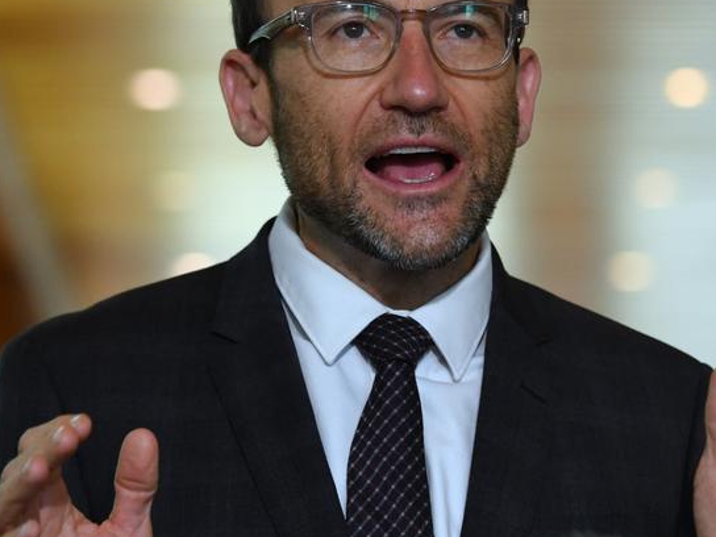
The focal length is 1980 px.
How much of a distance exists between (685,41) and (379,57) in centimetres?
1003

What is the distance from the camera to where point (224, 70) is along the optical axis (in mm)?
2363

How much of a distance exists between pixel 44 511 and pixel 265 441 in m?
0.44

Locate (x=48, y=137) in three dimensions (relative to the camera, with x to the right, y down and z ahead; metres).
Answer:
(-2.18, -0.92, 13.88)

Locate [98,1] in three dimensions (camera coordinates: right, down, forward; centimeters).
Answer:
(-150, -153, 1135)

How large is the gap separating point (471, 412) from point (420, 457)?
0.14 meters

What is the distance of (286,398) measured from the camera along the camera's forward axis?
2.03 meters

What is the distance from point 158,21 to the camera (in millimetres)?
11719

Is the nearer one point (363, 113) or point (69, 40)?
point (363, 113)

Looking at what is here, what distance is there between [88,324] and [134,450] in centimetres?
64

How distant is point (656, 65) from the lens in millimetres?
12305

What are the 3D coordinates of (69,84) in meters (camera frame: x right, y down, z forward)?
(-1.88, -1.19, 12.81)

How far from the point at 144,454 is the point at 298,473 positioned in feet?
1.40

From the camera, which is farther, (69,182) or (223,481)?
(69,182)

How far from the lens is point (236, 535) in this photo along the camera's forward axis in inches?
77.2

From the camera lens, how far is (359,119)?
208cm

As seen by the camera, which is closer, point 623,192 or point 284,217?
point 284,217

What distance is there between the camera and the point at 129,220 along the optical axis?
1606 centimetres

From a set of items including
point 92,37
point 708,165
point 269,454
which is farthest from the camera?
point 708,165

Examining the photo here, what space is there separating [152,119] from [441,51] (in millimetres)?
11545

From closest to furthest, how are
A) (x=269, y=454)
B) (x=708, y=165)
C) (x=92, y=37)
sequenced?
(x=269, y=454) → (x=92, y=37) → (x=708, y=165)

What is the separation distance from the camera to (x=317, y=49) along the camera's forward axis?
212 cm

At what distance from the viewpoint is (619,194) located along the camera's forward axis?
15.3 meters
